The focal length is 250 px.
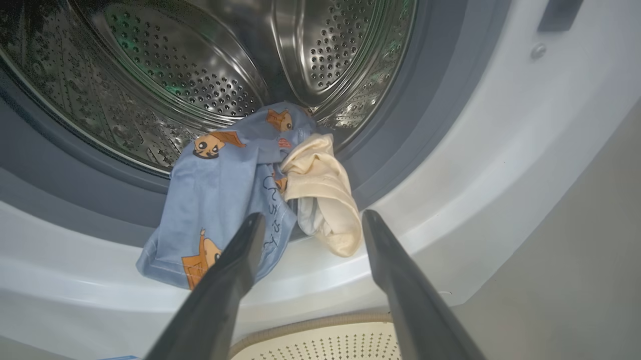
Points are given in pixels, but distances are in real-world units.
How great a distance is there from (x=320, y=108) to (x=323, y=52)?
111 millimetres

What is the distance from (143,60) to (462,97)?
0.496 meters

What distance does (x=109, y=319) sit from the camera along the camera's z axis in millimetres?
213

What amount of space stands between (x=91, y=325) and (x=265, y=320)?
166 mm

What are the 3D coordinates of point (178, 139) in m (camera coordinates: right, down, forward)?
(-0.250, -0.063, 0.428)

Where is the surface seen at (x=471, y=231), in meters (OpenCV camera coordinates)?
(0.142, 0.054, 0.228)

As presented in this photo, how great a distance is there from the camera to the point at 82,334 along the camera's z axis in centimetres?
22.2

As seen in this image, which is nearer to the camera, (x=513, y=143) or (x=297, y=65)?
(x=513, y=143)

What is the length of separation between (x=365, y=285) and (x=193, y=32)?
0.464 m

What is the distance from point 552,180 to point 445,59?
0.512ft

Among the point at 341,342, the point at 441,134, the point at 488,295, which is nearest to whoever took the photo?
the point at 441,134

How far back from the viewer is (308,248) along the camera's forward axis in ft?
0.746

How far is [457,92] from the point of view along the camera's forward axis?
143mm

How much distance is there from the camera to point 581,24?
0.125 m

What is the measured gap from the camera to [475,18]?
11.6cm

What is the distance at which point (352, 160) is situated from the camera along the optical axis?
20.3 centimetres

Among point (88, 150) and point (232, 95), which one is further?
point (232, 95)

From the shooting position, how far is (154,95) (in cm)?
44.4

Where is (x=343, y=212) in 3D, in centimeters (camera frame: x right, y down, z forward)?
(1.4, 2.3, 14.8)

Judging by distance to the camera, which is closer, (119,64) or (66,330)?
(66,330)

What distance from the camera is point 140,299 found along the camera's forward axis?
0.709 ft

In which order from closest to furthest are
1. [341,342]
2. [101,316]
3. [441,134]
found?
[441,134], [101,316], [341,342]
